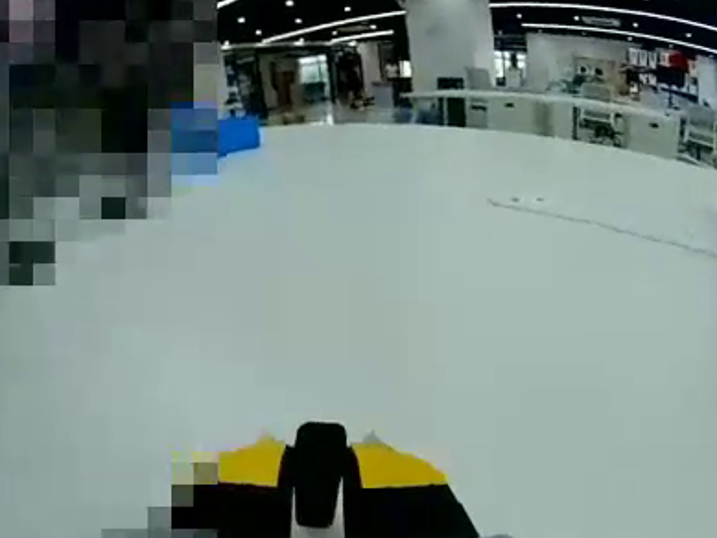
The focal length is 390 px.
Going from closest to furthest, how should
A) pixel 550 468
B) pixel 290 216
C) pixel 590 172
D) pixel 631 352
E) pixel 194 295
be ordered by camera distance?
pixel 550 468 → pixel 631 352 → pixel 194 295 → pixel 290 216 → pixel 590 172

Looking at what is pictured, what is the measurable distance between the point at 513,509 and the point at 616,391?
103mm

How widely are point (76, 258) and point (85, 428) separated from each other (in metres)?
0.330

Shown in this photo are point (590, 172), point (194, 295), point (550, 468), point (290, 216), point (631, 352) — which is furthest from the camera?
point (590, 172)

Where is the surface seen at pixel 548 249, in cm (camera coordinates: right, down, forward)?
(19.3, -1.8, 36.1)

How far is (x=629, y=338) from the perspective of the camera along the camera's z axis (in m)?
0.221

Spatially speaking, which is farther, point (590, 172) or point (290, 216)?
point (590, 172)

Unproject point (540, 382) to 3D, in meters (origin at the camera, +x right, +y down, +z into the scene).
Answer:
(0.106, 0.065, 0.199)

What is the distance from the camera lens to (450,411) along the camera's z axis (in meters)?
0.188

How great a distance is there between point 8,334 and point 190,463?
26.3cm

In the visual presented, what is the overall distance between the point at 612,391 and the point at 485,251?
0.203 m

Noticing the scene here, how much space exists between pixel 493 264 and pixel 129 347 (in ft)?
1.016

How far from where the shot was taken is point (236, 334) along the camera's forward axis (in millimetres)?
260

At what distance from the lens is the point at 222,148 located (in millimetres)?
976

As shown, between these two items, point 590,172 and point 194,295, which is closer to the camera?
point 194,295

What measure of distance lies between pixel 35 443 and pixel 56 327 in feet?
0.482

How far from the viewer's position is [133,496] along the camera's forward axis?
0.446ft

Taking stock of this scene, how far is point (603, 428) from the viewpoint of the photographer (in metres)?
0.160

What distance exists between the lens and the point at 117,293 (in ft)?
1.041

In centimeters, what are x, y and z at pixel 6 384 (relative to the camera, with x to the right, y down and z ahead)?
(-26.0, 9.0, 19.0)

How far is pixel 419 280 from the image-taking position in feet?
1.048

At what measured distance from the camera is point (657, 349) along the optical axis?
20.6cm

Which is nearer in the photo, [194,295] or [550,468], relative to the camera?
[550,468]
